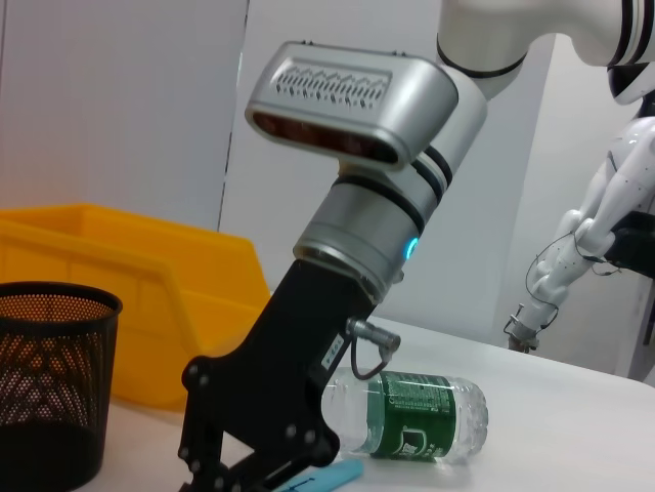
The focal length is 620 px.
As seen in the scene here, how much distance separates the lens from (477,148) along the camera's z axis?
0.788m

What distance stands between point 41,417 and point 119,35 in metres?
0.411

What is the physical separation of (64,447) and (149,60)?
17.80 inches

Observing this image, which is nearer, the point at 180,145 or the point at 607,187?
the point at 180,145

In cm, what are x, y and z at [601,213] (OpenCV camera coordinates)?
(83.4, -10.4, 187.3)

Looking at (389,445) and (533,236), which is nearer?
(389,445)

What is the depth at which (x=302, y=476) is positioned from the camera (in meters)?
0.393

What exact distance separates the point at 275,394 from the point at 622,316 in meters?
2.489

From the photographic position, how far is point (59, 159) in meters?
0.575

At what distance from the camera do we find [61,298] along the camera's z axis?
397 mm

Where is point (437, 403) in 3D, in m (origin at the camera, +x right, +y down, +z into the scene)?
(0.081, 0.108, 0.436)

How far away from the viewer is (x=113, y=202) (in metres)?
0.664

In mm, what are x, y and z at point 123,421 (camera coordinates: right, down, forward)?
(-139, 122, 443)

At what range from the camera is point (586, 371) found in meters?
0.736

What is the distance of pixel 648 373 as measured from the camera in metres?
1.910

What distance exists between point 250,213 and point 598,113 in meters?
1.970

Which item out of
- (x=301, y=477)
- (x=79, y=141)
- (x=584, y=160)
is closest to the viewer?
(x=301, y=477)

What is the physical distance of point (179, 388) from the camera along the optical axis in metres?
0.451

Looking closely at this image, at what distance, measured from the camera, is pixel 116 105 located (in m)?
0.635

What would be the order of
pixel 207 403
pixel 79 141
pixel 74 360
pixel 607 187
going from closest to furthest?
pixel 207 403 → pixel 74 360 → pixel 79 141 → pixel 607 187

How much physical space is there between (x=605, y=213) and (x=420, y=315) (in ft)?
4.164

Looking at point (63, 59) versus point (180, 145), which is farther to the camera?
point (180, 145)

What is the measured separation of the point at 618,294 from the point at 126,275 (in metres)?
2.403
